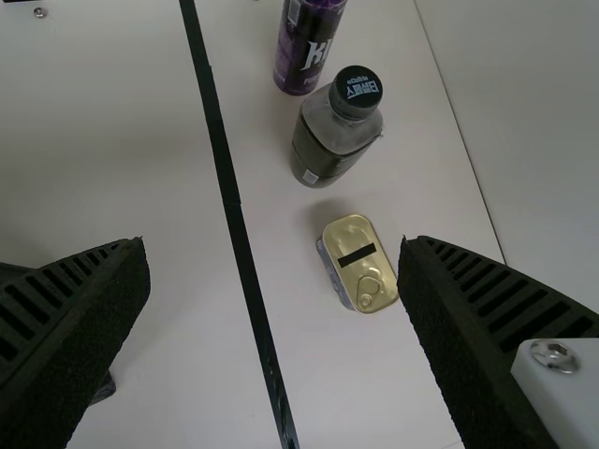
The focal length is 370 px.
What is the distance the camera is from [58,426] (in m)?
0.068

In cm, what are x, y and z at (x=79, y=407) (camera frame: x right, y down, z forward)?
(-4.6, 3.8, 7.5)

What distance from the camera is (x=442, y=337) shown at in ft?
0.274

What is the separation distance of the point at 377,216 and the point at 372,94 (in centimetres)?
18.5

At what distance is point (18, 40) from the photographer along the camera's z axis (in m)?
0.416

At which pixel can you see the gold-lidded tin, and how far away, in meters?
[360,264], 0.377 meters

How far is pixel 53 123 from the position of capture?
1.320 ft

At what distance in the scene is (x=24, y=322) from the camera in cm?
7.3

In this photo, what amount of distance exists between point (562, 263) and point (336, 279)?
23.8 centimetres

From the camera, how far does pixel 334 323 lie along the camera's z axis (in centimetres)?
40.5

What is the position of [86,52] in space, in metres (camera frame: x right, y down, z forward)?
(-0.250, -0.201, 0.426)

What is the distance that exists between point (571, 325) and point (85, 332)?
9.9 cm

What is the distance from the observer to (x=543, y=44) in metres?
0.356

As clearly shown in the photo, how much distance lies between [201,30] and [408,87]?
0.906 feet

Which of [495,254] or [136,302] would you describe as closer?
[136,302]

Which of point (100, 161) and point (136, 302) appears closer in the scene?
point (136, 302)

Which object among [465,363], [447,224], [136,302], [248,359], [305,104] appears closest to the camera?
[465,363]

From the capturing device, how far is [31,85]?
0.408m
